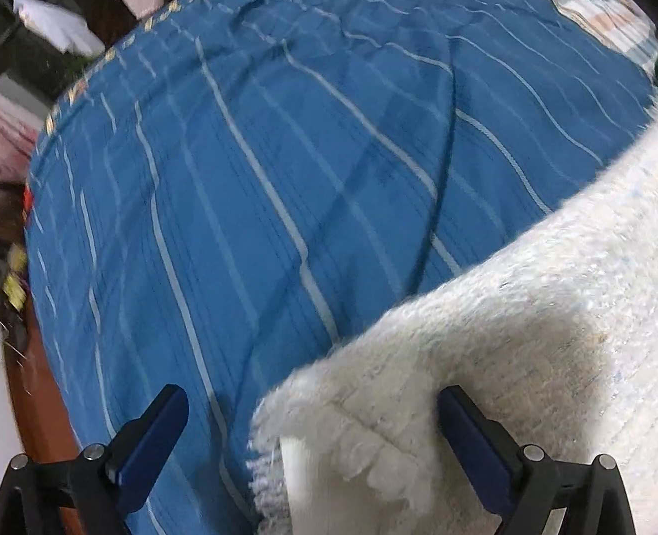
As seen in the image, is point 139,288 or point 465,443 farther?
point 139,288

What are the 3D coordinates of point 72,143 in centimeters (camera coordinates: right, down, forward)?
(-30.7, -16.7, 25.6)

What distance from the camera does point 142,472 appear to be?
0.06 meters

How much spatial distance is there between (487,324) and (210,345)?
0.382 feet

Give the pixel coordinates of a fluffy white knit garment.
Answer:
[557, 338]

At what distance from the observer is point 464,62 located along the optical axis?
0.544 feet

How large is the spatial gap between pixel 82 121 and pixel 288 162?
347mm

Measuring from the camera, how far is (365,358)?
0.10 metres

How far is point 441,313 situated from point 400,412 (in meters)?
0.04

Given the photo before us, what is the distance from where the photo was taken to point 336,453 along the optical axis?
89 millimetres

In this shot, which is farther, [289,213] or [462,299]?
[289,213]

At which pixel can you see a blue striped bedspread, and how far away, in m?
[256, 183], 0.157 m

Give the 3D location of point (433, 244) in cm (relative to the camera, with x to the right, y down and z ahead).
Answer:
(4.5, -1.0, 12.7)

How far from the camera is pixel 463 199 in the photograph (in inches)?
5.23

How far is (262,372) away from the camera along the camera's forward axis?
0.12 m

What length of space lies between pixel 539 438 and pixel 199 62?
365 millimetres

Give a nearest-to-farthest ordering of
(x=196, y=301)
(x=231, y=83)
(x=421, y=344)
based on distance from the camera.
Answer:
(x=421, y=344) → (x=196, y=301) → (x=231, y=83)

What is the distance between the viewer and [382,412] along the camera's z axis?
9.6 centimetres

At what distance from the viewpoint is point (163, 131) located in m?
0.20
